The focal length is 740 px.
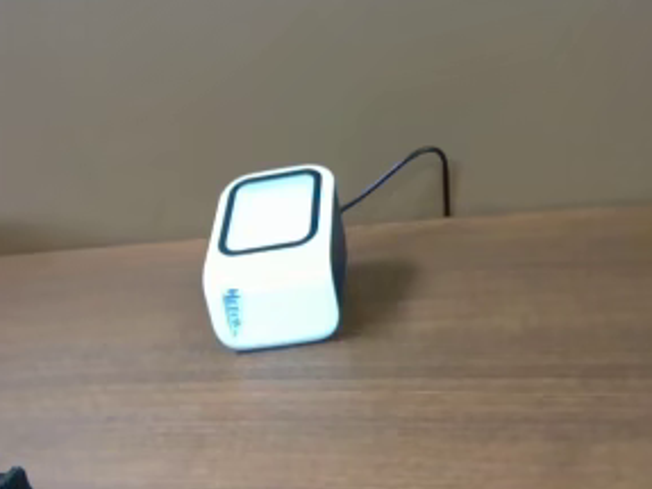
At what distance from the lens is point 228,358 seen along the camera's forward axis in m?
0.51

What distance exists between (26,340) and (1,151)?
23.6 cm

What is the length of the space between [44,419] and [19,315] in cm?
19.2

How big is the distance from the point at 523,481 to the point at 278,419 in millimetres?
152

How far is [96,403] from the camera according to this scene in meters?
0.50

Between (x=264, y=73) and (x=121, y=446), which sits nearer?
(x=121, y=446)

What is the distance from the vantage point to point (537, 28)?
0.55m

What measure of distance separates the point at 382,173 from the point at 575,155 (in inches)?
6.45

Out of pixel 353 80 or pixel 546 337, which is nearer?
pixel 546 337

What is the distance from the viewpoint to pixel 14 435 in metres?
0.49

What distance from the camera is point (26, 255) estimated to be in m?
0.79

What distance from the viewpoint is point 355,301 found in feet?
1.78

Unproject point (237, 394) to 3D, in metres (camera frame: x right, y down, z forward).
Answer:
(-0.054, 0.094, 0.471)

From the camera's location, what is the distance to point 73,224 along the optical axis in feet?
2.54

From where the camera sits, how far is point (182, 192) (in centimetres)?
71.4

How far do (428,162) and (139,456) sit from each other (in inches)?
13.04

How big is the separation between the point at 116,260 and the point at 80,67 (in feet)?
0.59

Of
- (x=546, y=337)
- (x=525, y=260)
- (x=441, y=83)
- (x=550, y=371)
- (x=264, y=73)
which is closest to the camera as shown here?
(x=550, y=371)

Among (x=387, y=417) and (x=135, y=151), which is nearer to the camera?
(x=387, y=417)

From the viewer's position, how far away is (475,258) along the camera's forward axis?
558 millimetres

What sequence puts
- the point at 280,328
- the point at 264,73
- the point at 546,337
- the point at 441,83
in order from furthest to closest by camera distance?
the point at 264,73 > the point at 441,83 > the point at 280,328 > the point at 546,337

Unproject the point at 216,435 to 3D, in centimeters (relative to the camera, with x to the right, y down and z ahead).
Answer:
(-6.2, 11.1, 43.7)

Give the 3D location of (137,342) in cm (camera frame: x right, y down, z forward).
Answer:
(-13.9, 7.3, 56.4)
